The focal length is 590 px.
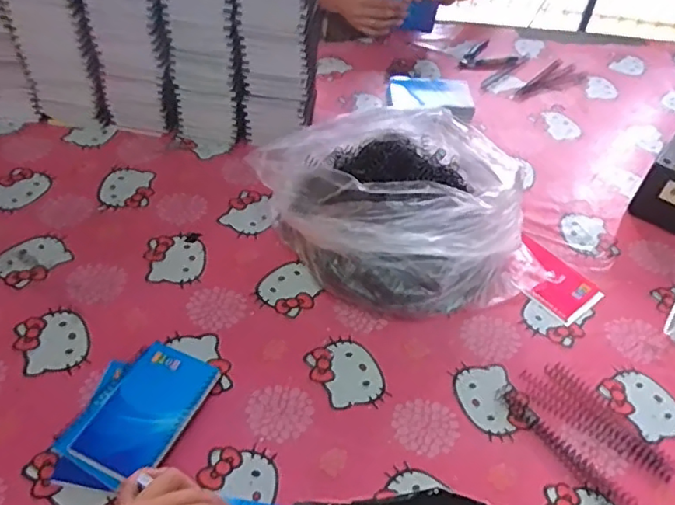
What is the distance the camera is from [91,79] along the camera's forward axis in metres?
0.82

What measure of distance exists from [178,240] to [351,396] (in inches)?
11.90

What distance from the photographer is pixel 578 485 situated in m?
0.57

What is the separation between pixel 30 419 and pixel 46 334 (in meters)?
0.10

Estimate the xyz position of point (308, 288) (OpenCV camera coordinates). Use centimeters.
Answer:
(-3.5, 4.4, 70.9)

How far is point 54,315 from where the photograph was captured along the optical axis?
658 mm

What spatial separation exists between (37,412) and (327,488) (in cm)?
29.5

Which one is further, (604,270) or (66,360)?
(604,270)

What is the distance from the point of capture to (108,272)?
2.306 ft

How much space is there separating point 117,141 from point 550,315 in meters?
0.66

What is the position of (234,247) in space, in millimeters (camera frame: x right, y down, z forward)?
(-132, -6, 747)

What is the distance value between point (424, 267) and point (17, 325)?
0.45 meters

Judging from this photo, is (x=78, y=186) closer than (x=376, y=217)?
No

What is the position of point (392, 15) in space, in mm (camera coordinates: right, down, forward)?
(103, -446, 1103)

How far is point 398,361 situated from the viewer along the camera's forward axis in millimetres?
648

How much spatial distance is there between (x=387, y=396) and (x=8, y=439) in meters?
0.37

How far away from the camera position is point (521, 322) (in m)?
0.70

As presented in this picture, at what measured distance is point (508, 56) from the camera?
1.13 m

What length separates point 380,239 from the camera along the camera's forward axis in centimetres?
64.1

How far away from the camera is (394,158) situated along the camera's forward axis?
2.262ft

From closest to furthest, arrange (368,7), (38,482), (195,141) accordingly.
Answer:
(38,482) < (195,141) < (368,7)

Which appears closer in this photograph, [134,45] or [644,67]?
[134,45]

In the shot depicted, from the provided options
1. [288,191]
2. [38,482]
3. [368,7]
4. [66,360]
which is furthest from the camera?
[368,7]
